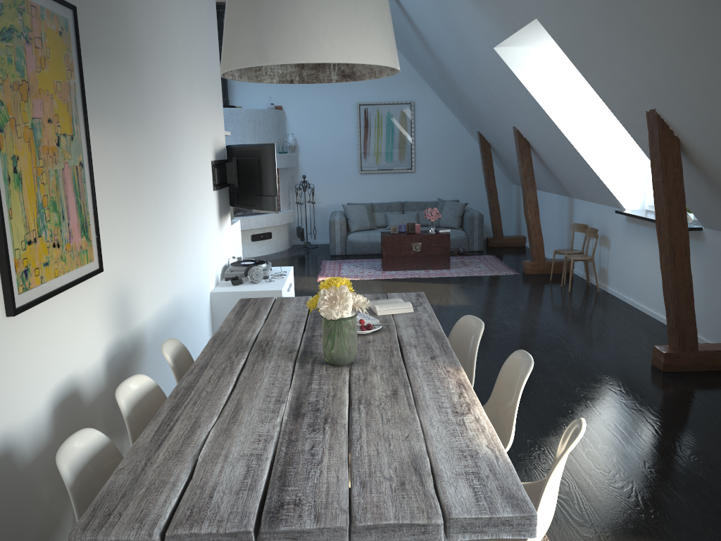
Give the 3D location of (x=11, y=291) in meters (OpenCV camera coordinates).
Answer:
(-1.20, 0.07, 2.15)

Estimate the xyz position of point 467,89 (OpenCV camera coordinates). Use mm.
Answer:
(1440, -2438, 8428)

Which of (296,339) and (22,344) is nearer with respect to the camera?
(22,344)

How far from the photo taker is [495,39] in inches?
231

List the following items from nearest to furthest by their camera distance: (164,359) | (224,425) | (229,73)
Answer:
(224,425), (229,73), (164,359)

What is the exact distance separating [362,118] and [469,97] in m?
2.52

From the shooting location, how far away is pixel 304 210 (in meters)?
11.0

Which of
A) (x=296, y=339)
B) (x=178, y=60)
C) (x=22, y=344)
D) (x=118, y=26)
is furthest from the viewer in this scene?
(x=178, y=60)

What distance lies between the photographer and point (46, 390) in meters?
2.43

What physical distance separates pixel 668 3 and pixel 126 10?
2.88 m

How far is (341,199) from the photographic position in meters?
10.9

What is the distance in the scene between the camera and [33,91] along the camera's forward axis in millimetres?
2344

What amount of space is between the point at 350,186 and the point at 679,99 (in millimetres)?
7407

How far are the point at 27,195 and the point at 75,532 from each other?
1310mm

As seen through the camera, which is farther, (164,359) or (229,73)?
(164,359)

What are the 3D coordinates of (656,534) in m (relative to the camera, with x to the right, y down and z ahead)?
(1.27, 1.13, 2.69)

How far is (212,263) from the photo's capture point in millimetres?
5398

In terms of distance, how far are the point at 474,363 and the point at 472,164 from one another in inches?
327

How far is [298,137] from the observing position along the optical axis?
10.7 m

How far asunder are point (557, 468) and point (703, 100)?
2.75m

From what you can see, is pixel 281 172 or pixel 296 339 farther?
pixel 281 172

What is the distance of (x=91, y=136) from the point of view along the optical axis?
293cm

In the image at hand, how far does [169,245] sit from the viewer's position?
4.12 metres
